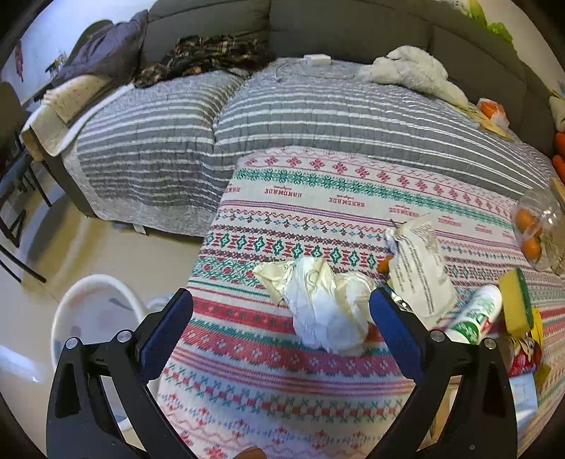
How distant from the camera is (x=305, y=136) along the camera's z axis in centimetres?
28.0

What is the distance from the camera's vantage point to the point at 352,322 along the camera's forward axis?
0.122 m

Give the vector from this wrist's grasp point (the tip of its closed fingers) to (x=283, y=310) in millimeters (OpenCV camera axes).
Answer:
(1, 29, 36)

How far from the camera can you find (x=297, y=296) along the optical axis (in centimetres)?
13.3

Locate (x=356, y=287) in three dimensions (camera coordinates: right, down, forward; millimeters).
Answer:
(53, 40, 147)

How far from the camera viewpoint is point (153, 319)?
2.93 inches

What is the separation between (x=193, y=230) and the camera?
0.498 metres

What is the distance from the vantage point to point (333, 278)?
13.7 centimetres

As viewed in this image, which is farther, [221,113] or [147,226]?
[147,226]

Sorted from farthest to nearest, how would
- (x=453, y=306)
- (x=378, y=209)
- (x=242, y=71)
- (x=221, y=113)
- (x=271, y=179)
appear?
(x=242, y=71), (x=221, y=113), (x=271, y=179), (x=378, y=209), (x=453, y=306)

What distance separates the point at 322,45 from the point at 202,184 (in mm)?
590

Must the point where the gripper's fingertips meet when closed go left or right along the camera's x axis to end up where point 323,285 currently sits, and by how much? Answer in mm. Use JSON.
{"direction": "right", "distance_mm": 26}

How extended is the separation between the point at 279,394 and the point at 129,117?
497 mm

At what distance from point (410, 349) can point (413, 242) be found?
12.2cm

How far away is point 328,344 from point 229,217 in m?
0.159

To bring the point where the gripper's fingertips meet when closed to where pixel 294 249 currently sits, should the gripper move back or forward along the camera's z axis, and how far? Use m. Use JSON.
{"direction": "forward", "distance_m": 0.068}

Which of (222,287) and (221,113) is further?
(221,113)

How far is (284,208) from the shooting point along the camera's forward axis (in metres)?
0.225

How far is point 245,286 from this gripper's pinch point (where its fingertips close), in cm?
5.8

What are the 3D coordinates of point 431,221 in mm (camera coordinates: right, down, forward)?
(178, -12, 216)

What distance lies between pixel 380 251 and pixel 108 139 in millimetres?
518

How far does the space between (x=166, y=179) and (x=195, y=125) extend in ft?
0.425

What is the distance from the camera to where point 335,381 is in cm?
13.2

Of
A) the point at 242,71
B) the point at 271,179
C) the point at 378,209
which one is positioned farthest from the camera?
the point at 242,71

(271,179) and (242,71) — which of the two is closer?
(271,179)

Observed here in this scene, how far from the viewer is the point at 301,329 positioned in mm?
139

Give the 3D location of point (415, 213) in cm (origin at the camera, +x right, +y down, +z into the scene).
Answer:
(15.7, -2.0, 22.1)
